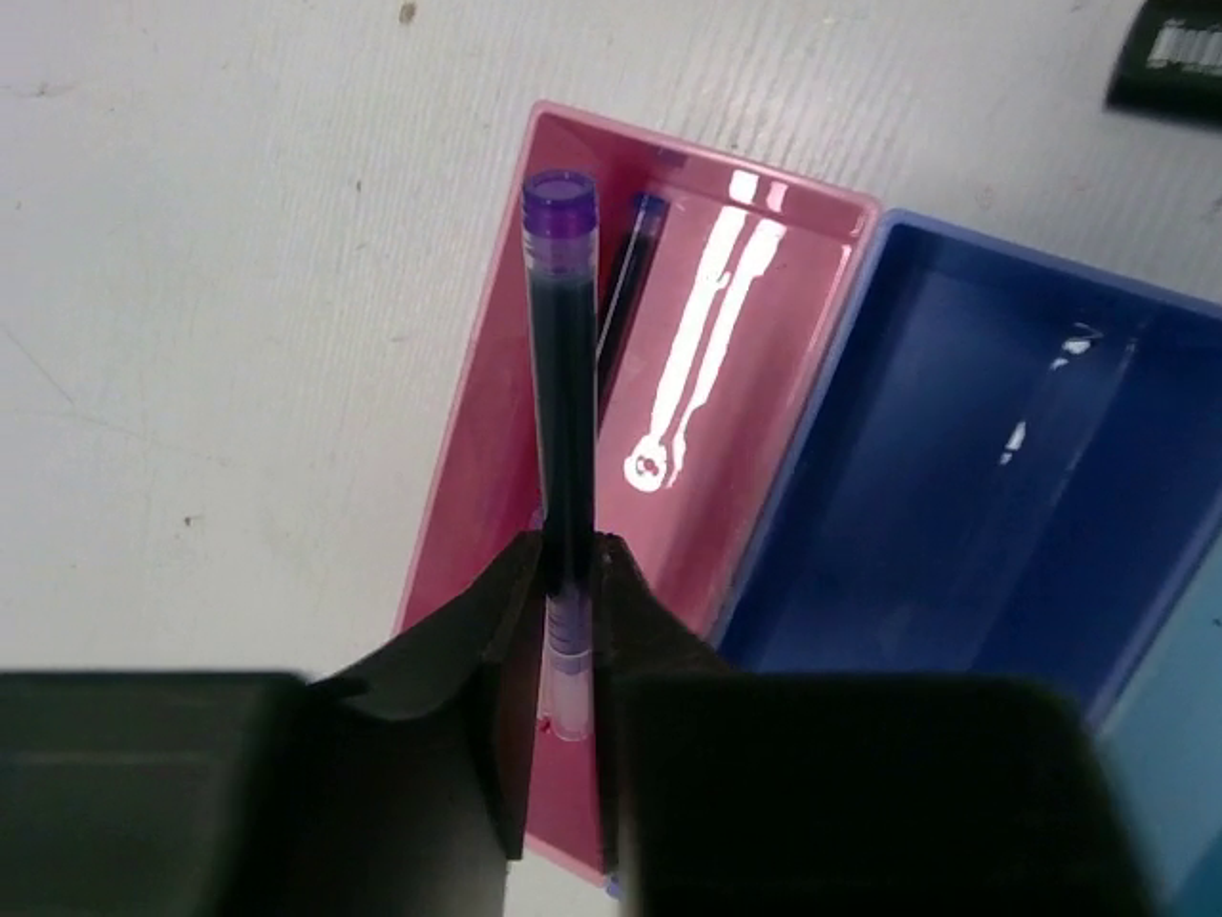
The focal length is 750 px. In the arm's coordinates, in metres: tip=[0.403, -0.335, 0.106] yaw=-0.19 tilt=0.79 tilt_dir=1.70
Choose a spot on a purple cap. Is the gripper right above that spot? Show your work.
Purple cap: pixel (558, 195)
Going straight down, the gripper lands at: (668, 479)
Error right in the picture ≈ 0.016 m, ignoring height (the point only appears left of the landing spot because of the viewpoint)
Error up in the picture ≈ 0.058 m
Picture right, in the arm's axes = (cos(yaw), sin(yaw)) = (cos(-0.19), sin(-0.19)) = (0.982, -0.189)
Picture up, in the arm's axes = (-sin(yaw), cos(yaw)) = (0.189, 0.982)
Move = error right · picture right + error up · picture up = 0.016 · (0.982, -0.189) + 0.058 · (0.189, 0.982) = (0.027, 0.054) m
New position = tip + move = (0.403, -0.335) + (0.027, 0.054) = (0.430, -0.281) m
Length of the move = √(0.027² + 0.054²) = 0.060 m
Lined up (within 0.02 m)? 0.060 ≥ 0.02, so no
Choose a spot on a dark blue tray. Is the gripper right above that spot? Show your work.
Dark blue tray: pixel (995, 501)
Going straight down, the gripper lands at: (668, 479)
Error right in the picture ≈ 0.092 m
Error up in the picture ≈ -0.001 m
Picture right, in the arm's axes = (cos(yaw), sin(yaw)) = (cos(-0.19), sin(-0.19)) = (0.982, -0.189)
Picture up, in the arm's axes = (-sin(yaw), cos(yaw)) = (0.189, 0.982)
Move = error right · picture right + error up · picture up = 0.092 · (0.982, -0.189) + (-0.001) · (0.189, 0.982) = (0.090, -0.018) m
New position = tip + move = (0.403, -0.335) + (0.090, -0.018) = (0.493, -0.353) m
Length of the move = √(0.090² + (-0.018)²) = 0.092 m
Lined up (within 0.02 m)? 0.092 ≥ 0.02, so no
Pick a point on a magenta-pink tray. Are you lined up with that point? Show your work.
Magenta-pink tray: pixel (760, 243)
Going straight down, the gripper lands at: (668, 479)
Error right in the picture ≈ 0.026 m
Error up in the picture ≈ 0.069 m
Picture right, in the arm's axes = (cos(yaw), sin(yaw)) = (cos(-0.19), sin(-0.19)) = (0.982, -0.189)
Picture up, in the arm's axes = (-sin(yaw), cos(yaw)) = (0.189, 0.982)
Move = error right · picture right + error up · picture up = 0.026 · (0.982, -0.189) + 0.069 · (0.189, 0.982) = (0.039, 0.063) m
New position = tip + move = (0.403, -0.335) + (0.039, 0.063) = (0.442, -0.272) m
Length of the move = √(0.039² + 0.063²) = 0.074 m
Lined up (within 0.02 m)? 0.074 ≥ 0.02, so no
